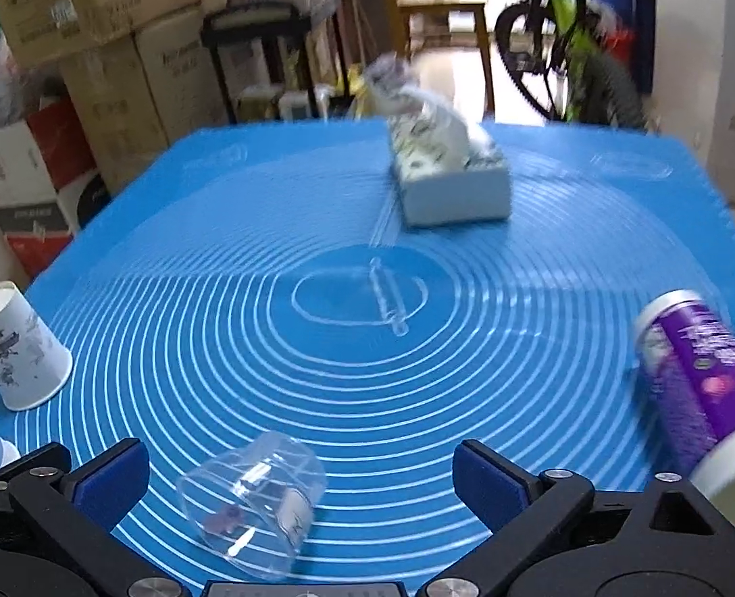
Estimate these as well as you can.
**Determine whether the spot at x=498, y=429 or the spot at x=55, y=585 is closer to the camera.**
The spot at x=55, y=585.

**Determine whether the spot at x=671, y=40 or the spot at x=404, y=226 is closer to the camera.**
The spot at x=404, y=226.

**Determine whether the spot at x=711, y=102 or the spot at x=484, y=254 is closer to the camera.**
The spot at x=484, y=254.

**What distance is the spot at x=730, y=406 from the camera at in mm?**
174 millimetres.

